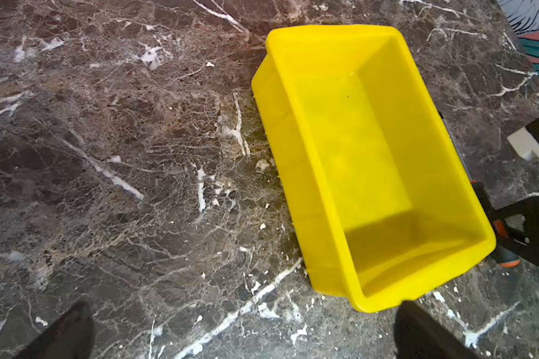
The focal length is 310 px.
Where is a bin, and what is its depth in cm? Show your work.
Location: (393, 229)
Endpoints: (282, 185), (446, 130)
Size in the image = sqrt((446 - 282)^2 + (185 - 130)^2) = 173 px
Real size ≈ 18.0 cm
Distance from the camera = focal length * real size / size in the image = 310 * 18.0 / 173 = 32.3 cm
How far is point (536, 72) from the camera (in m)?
0.574
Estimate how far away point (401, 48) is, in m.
0.344
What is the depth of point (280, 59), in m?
0.280
